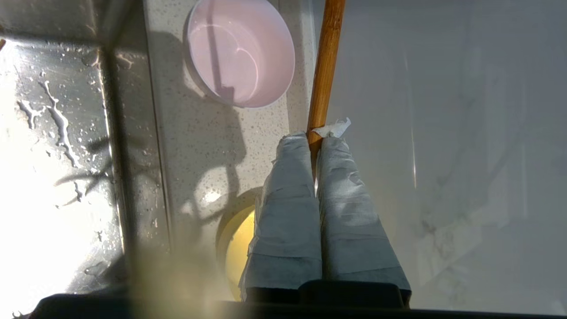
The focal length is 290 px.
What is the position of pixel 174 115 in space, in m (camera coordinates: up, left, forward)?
(0.043, 0.114, 0.297)

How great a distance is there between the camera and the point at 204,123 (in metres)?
0.310

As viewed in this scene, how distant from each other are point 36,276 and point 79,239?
0.066 m

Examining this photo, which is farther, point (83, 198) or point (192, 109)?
point (83, 198)

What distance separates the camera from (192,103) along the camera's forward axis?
305mm

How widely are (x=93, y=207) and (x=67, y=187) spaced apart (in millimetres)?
46

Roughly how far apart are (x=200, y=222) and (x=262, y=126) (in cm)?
13.4

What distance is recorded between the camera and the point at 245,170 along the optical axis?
33.7cm

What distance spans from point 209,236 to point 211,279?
4.9cm

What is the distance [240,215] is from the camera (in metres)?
0.324

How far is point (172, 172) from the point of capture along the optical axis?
0.293 metres

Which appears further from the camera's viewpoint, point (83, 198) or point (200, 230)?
point (83, 198)

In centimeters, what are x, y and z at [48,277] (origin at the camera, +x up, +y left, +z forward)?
(-17.1, 33.3, 39.8)

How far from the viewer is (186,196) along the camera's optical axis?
0.979ft

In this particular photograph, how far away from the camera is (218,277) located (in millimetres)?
318

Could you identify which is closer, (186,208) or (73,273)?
(186,208)

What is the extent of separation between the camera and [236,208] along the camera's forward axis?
12.99 inches

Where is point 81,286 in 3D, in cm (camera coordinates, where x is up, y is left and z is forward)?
(-19.4, 30.1, 41.9)

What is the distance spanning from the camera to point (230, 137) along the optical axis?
32.7 cm

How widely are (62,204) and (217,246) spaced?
27.5 centimetres

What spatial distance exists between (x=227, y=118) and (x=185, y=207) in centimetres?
10.8
